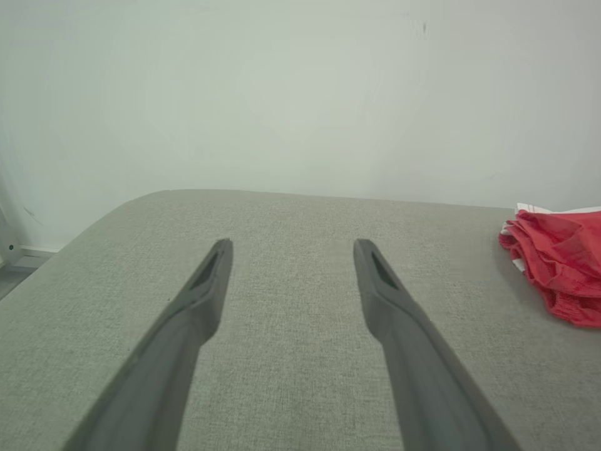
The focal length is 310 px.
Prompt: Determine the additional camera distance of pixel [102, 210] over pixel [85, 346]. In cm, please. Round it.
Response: 44 centimetres

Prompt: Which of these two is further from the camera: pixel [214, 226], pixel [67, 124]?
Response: pixel [67, 124]

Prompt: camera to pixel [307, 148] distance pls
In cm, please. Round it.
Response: 58 centimetres

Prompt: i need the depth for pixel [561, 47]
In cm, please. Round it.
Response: 50 centimetres

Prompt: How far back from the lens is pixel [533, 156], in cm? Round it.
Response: 58 centimetres

